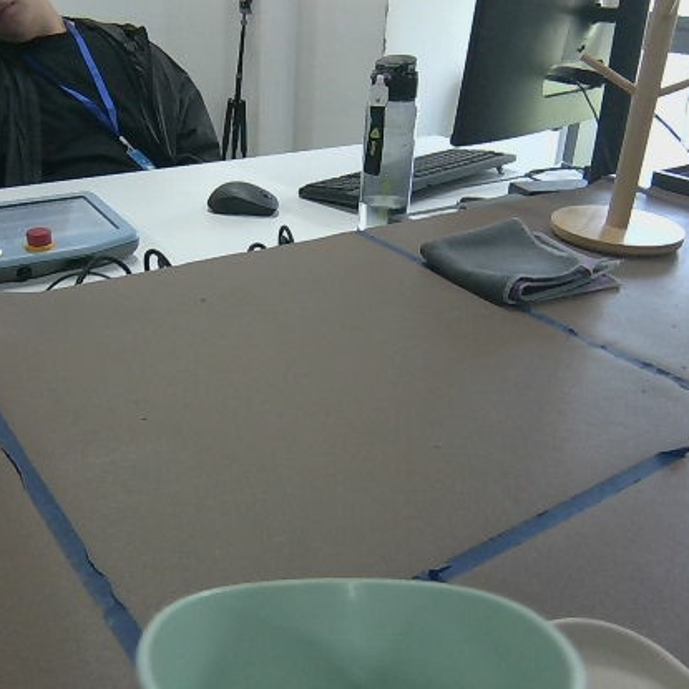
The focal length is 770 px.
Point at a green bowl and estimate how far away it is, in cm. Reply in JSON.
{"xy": [369, 659], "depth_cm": 16.8}
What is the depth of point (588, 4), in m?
1.037
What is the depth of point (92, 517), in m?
0.374
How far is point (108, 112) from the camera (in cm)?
149.0
